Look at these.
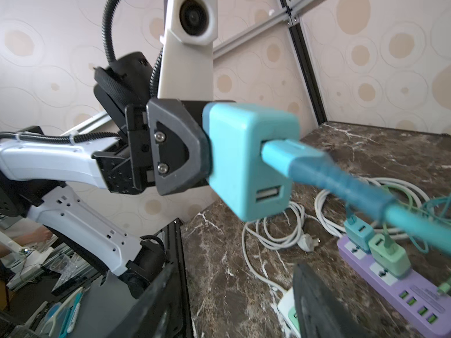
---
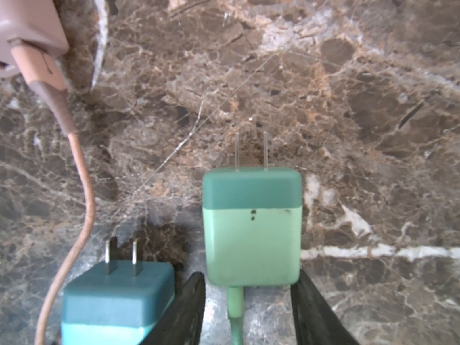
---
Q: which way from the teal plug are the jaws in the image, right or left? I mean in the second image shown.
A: right
